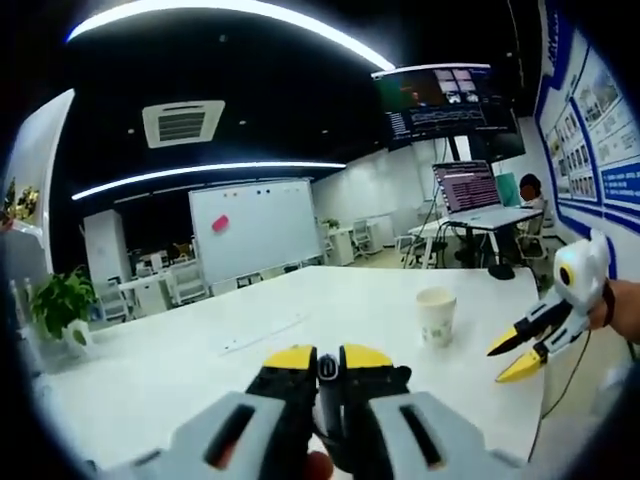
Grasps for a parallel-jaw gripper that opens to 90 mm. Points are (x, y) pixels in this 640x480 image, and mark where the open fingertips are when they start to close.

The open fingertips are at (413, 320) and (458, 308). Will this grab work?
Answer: Yes

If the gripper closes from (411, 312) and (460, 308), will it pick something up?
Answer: Yes

